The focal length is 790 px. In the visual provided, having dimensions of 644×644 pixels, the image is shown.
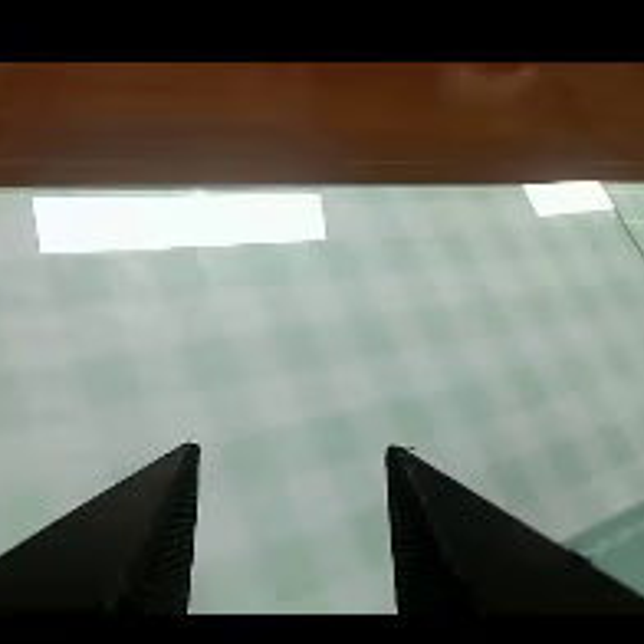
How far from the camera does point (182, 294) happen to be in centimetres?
58.0

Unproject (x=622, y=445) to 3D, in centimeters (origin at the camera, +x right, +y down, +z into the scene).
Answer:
(28.9, 11.9, 76.2)

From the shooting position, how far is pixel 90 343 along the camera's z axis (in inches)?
20.39

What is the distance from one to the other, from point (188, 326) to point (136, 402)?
7.8 centimetres

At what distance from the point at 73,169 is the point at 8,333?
6.11 inches

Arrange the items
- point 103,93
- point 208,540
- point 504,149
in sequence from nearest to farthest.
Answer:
point 208,540, point 103,93, point 504,149

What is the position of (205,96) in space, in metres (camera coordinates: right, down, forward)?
(-0.104, -0.201, 0.709)

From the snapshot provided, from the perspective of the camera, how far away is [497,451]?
66.7cm

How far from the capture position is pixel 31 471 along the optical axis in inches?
17.87

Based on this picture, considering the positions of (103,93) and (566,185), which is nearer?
(103,93)

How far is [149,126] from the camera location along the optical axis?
65.3 centimetres

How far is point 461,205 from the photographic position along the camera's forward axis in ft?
2.732

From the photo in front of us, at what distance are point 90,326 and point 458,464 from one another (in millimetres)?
308

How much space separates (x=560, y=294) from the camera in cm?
84.2

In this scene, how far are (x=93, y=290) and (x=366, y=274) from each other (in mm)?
251

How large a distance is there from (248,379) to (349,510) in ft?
0.390

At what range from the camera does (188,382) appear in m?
0.543

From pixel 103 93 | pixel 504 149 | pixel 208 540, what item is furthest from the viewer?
pixel 504 149

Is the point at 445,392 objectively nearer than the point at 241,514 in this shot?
No

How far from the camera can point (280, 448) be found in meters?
0.554

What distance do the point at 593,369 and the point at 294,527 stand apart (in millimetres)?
411

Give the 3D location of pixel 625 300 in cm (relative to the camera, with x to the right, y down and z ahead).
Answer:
(34.4, -2.4, 90.5)

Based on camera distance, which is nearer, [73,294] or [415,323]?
[73,294]
